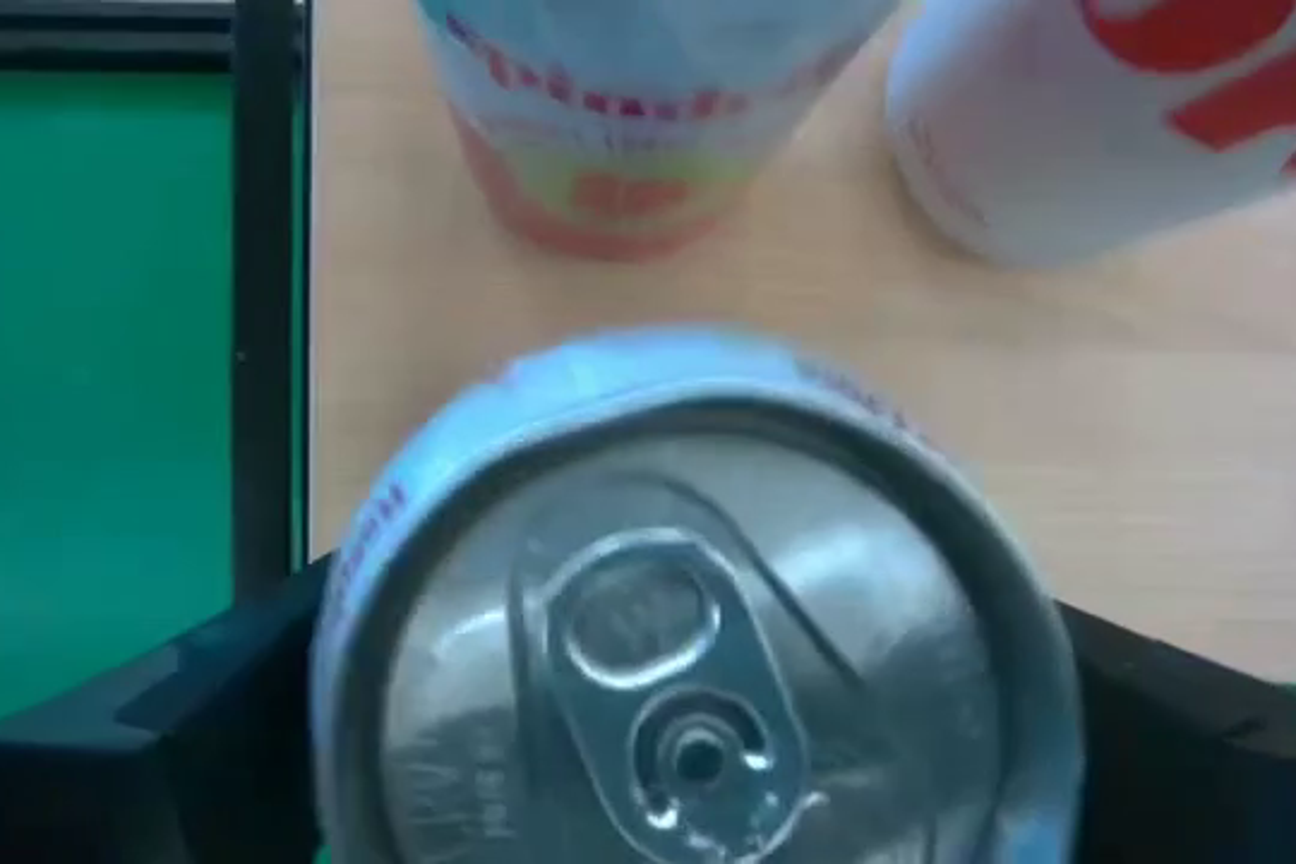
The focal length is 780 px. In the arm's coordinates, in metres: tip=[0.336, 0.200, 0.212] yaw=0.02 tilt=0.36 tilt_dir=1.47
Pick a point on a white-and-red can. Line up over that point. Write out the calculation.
White-and-red can: at (1141, 118)
Going straight down, the gripper lands at: (640, 576)
Error right in the image ≈ 0.069 m
Error up in the image ≈ 0.065 m
Image right, in the arm's axes = (cos(yaw), sin(yaw)) = (cos(0.02), sin(0.02)) = (1.000, 0.020)
Image up, in the arm's axes = (-sin(yaw), cos(yaw)) = (-0.020, 1.000)
Move = error right × image right + error up × image up = 0.069 × (1.000, 0.020) + 0.065 × (-0.020, 1.000) = (0.068, 0.066) m
Goal = tip + move = (0.336, 0.200) + (0.068, 0.066) = (0.404, 0.266) m
Distance to move = √(0.068² + 0.066²) = 0.095 m
Already lined up (within 0.02 m)? 0.095 ≥ 0.02, so no
